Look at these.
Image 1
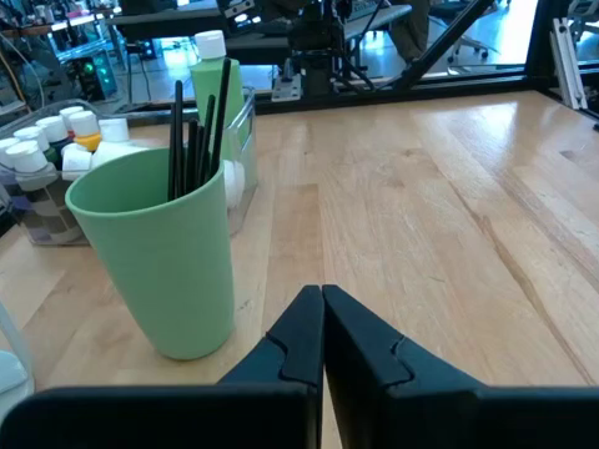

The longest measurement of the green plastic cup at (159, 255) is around 13.8 centimeters.
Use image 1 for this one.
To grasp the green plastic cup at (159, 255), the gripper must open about 7.8 centimeters.
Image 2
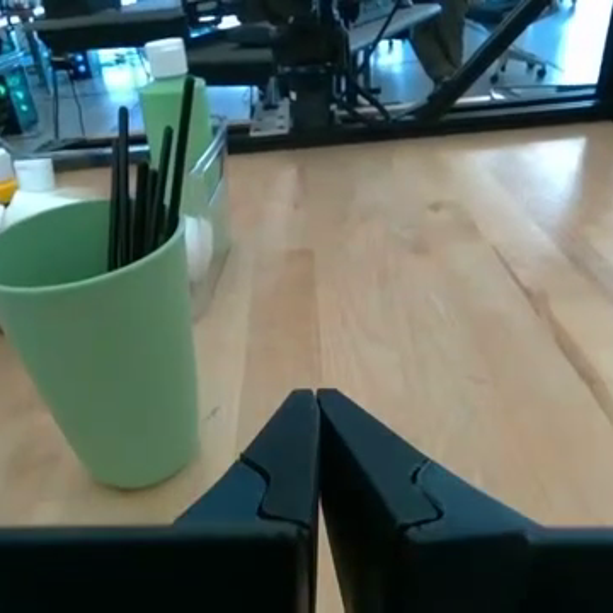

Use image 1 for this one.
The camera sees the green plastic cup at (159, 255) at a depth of 21.6 centimeters.
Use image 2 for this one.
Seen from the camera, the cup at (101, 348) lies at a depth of 21.7 centimeters.
